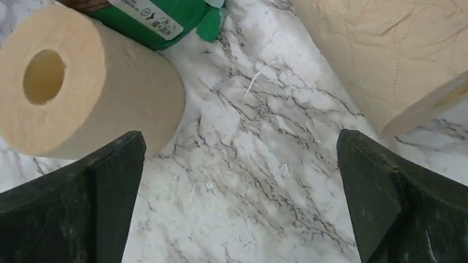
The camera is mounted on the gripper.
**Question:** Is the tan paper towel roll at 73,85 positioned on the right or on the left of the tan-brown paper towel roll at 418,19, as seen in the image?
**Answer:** left

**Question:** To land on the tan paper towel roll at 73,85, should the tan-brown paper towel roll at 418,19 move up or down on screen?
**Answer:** down

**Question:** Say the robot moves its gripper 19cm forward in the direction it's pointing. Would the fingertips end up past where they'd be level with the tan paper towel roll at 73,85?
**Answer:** yep

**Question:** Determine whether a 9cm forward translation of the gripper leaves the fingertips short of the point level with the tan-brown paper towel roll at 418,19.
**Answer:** nope

